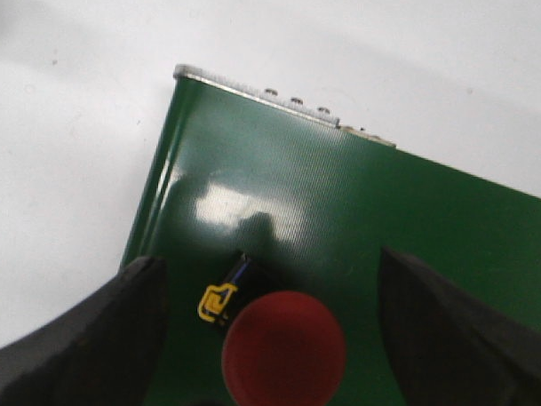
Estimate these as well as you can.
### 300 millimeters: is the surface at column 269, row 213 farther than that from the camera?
Nope.

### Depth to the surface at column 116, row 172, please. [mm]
257

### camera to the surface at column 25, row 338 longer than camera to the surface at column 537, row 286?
Nope.

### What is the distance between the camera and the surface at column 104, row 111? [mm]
254

